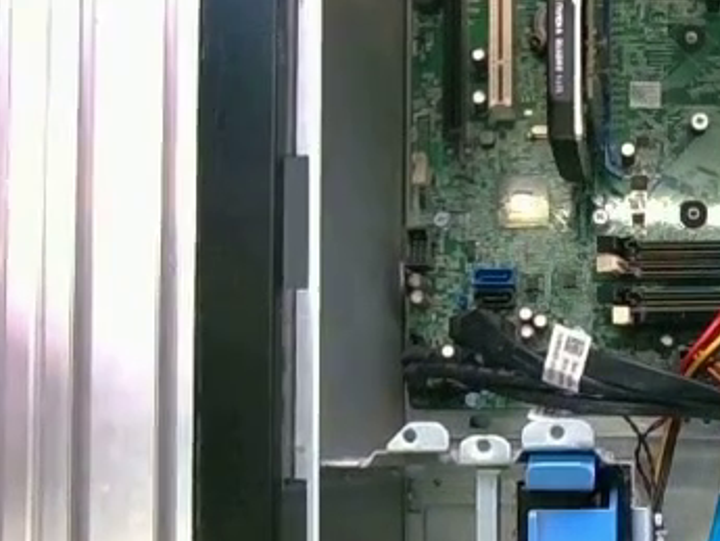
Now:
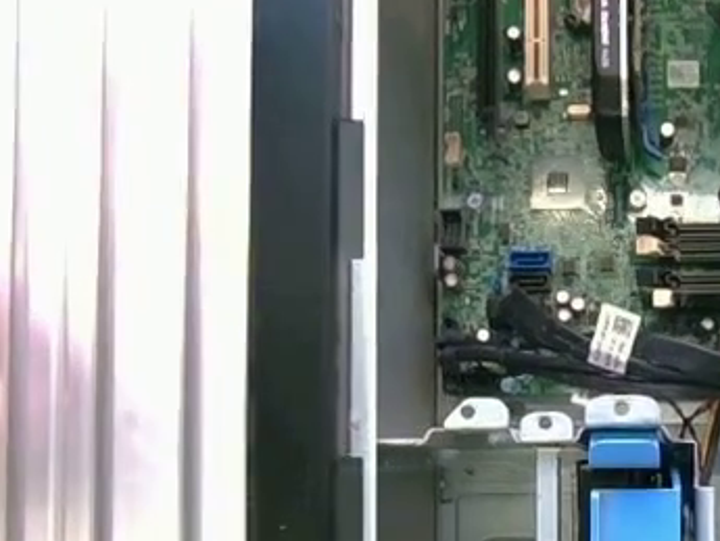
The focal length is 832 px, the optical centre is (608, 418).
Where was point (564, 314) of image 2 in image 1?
[527, 330]
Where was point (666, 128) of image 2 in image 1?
[627, 148]
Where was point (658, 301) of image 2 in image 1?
[617, 318]
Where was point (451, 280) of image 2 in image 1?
[417, 297]
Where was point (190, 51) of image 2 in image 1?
[165, 70]
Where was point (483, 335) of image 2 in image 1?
[448, 351]
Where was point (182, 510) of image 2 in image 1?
[156, 521]
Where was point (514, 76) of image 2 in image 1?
[479, 97]
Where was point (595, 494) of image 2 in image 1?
[533, 514]
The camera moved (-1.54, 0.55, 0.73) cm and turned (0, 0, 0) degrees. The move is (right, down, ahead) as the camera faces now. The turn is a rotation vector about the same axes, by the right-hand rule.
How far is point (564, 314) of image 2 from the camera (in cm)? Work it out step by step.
Match in image 1: (527, 330)
Lens distortion: small
Without the rotation = (527, 330) rotated by (0, 0, 0) degrees = (527, 330)
Parallax in x = 527 - 564 = -37 px
Pixels from centre = 527 - 608 = -81 px
Depth = (focal length * move right - pixels from centre * move ahead) / parallax = (832 * (-1.54) - (-81) * 0.73) / (-37) = (-1281.28 - (-59.13)) / (-37) = -1222.15 / (-37) = 33.0 cm
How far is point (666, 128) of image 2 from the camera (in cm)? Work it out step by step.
Match in image 1: (627, 148)
Lens distortion: small
Without the rotation = (627, 148) rotated by (0, 0, 0) degrees = (627, 148)
Parallax in x = 627 - 666 = -39 px
Pixels from centre = 627 - 608 = 19 px
Depth = (focal length * move right - pixels from centre * move ahead) / parallax = (832 * (-1.54) - 19 * 0.73) / (-39) = (-1281.28 - 13.87) / (-39) = -1295.15 / (-39) = 33.2 cm
